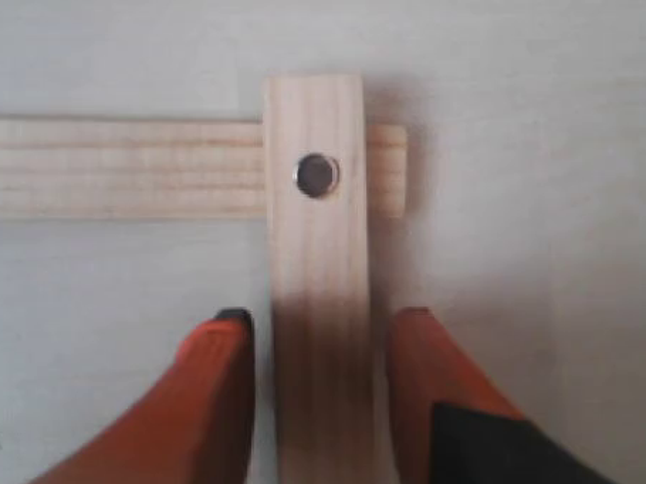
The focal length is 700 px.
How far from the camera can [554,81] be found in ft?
0.463

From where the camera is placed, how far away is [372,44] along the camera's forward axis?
0.441 ft

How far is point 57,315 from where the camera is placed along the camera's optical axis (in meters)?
0.131

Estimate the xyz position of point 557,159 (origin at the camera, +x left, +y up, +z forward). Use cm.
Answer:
(-4.8, 1.7, 14.3)

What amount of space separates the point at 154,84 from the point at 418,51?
0.170 ft

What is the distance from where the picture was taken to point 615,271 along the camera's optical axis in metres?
0.147

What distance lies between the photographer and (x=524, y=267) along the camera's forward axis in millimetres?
144

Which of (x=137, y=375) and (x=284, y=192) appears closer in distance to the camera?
(x=284, y=192)

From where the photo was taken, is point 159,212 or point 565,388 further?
point 565,388

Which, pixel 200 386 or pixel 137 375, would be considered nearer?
pixel 200 386

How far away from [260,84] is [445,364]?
0.213 ft

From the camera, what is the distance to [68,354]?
0.433 feet

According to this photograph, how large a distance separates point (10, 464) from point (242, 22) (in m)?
0.091

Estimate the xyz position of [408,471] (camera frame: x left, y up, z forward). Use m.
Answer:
(-0.012, -0.033, 0.106)

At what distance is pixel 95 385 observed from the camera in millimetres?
133

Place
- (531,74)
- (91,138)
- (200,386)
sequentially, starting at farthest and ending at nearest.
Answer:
(531,74), (91,138), (200,386)

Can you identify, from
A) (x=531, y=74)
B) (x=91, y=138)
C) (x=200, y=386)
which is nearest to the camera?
(x=200, y=386)

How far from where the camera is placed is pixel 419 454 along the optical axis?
0.098 meters

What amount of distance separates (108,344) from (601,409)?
99mm

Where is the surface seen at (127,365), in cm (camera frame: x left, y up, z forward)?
(3.7, -2.3, 13.4)

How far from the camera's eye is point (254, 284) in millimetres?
136

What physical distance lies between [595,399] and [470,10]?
8.3 centimetres
